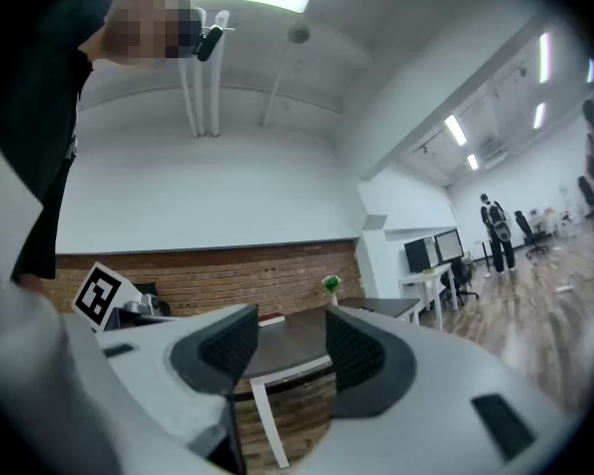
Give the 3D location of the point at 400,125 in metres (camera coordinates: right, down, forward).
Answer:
(1.066, -1.132, 1.156)

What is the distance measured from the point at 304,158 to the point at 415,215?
235.5cm

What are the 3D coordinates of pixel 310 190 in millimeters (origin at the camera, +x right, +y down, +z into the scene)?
(149, -532, 1670)

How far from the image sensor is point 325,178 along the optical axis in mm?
1829

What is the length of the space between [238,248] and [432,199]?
181.47 inches

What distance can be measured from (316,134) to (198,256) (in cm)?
230.7

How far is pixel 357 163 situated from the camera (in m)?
1.80

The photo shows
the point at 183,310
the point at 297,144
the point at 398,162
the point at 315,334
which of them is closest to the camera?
the point at 315,334

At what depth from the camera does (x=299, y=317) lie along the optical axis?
1.20 m

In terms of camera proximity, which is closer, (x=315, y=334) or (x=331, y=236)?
(x=315, y=334)

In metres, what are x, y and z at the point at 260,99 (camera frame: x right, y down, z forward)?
(-0.420, -1.643, 1.384)

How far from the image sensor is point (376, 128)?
55.74 inches

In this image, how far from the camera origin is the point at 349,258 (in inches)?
69.47

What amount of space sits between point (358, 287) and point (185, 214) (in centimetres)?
193.4

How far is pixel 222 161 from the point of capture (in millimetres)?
1370

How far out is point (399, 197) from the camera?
2.42 metres

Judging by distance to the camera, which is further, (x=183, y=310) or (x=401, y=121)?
(x=401, y=121)

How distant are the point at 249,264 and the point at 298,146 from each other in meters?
1.62

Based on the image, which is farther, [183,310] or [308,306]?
[308,306]

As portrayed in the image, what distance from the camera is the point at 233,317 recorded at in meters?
0.08

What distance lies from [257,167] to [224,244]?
89.2 centimetres

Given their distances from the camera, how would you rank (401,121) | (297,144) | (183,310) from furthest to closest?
(297,144) > (401,121) > (183,310)

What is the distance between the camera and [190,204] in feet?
3.73
